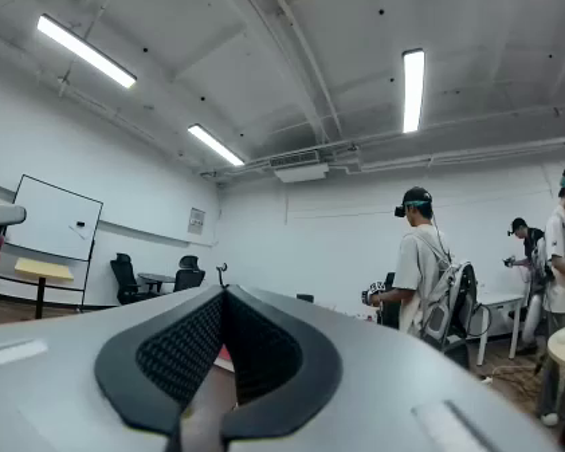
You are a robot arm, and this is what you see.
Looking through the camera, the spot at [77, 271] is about 6.7 ft away.
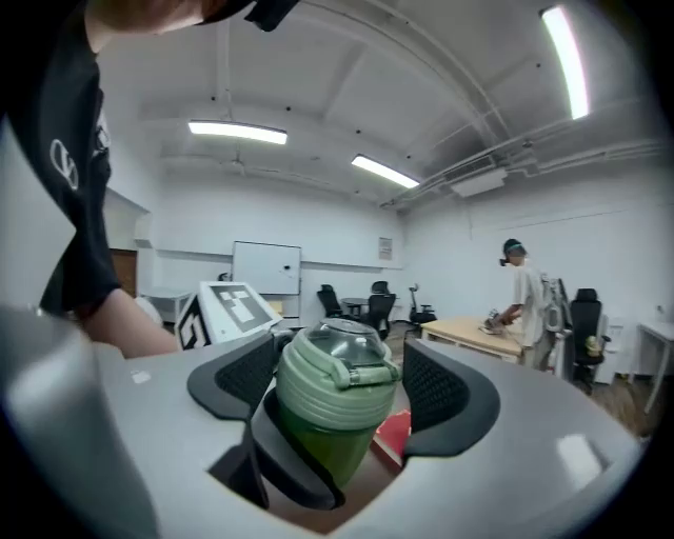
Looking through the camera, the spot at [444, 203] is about 10.3 ft away.
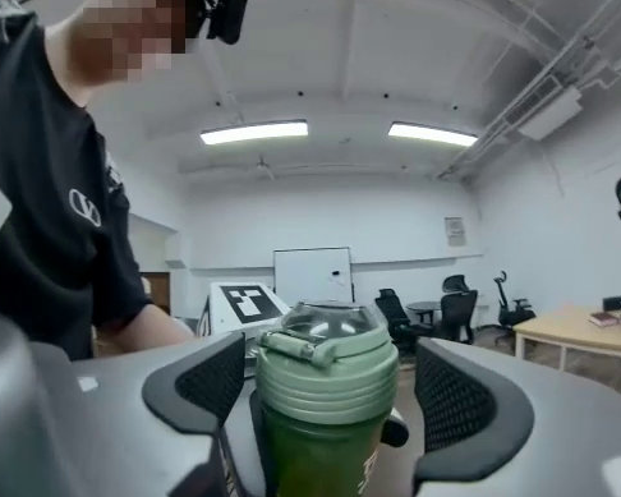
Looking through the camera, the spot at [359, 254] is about 10.7 ft away.
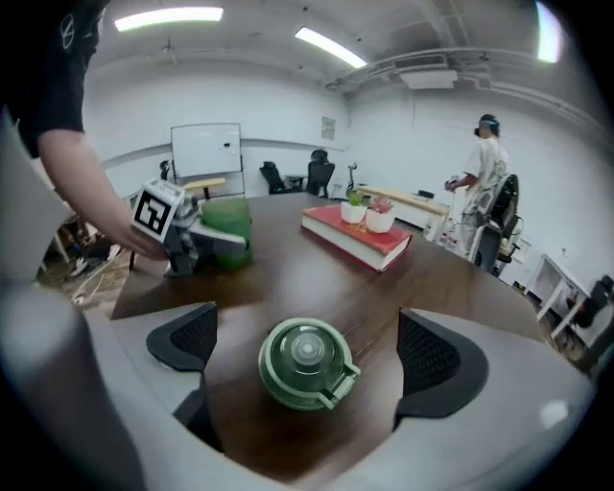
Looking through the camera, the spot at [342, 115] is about 10.5 ft away.
